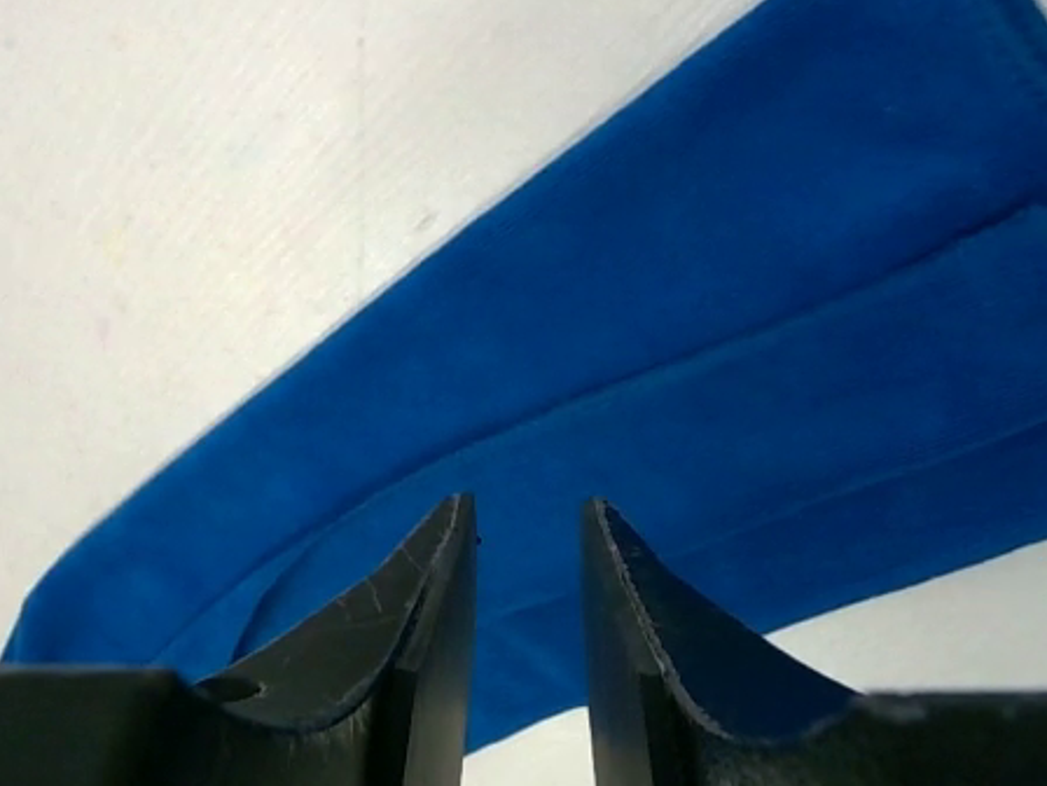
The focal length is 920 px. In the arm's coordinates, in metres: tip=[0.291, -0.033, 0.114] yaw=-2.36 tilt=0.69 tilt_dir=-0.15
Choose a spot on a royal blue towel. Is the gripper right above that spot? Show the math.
Royal blue towel: at (849, 307)
Going straight down, the gripper lands at: (696, 358)
Offset right in the picture ~ 0.035 m
Offset up in the picture ~ 0.017 m
Picture right, in the arm's axes = (cos(yaw), sin(yaw)) = (cos(-2.36), sin(-2.36)) = (-0.710, -0.704)
Picture up, in the arm's axes = (-sin(yaw), cos(yaw)) = (0.704, -0.710)
Move = offset right * picture right + offset up * picture up = 0.035 * (-0.710, -0.704) + 0.017 * (0.704, -0.710) = (-0.013, -0.037) m
Target = tip + move = (0.291, -0.033) + (-0.013, -0.037) = (0.278, -0.070) m
Length of the move = sqrt((-0.013)**2 + (-0.037)**2) = 0.039 m
Lined up (within 0.02 m)? 0.039 >= 0.02, so no
